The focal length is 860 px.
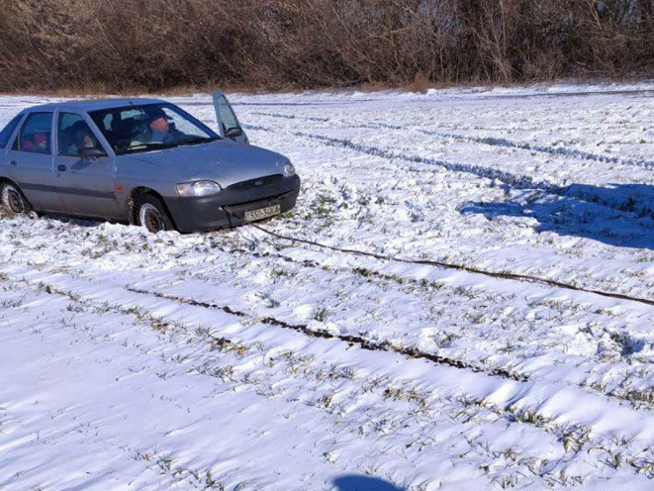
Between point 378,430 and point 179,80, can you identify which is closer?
point 378,430

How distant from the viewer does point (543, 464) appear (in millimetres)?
4052

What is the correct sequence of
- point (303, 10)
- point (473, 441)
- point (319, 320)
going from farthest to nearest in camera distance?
point (303, 10), point (319, 320), point (473, 441)

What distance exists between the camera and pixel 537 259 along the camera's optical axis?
754cm

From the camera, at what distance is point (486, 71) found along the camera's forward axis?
3055cm

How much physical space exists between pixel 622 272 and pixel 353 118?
13.8m

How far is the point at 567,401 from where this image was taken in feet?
15.3

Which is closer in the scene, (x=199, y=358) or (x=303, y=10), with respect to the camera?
(x=199, y=358)

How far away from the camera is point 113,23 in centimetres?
4282

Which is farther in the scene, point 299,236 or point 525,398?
point 299,236

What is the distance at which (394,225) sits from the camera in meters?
9.18

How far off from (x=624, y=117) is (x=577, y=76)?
12.6 meters

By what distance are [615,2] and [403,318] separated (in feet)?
84.7

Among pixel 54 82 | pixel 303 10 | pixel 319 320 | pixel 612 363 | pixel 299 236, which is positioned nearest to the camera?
pixel 612 363

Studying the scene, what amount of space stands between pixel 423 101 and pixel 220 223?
53.4 feet

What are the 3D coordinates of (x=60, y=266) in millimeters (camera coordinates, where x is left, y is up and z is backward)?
(2589, -207, -8385)

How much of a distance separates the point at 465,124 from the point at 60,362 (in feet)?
42.5

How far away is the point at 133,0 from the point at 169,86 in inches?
220

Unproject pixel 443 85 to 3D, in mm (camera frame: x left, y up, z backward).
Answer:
(-3974, 5439, -29412)

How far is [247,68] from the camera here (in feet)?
121

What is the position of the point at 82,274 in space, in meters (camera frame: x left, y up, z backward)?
(2.28, -0.27, -8.05)

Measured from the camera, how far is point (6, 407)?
5.07m

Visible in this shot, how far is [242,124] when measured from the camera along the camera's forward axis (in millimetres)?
21177
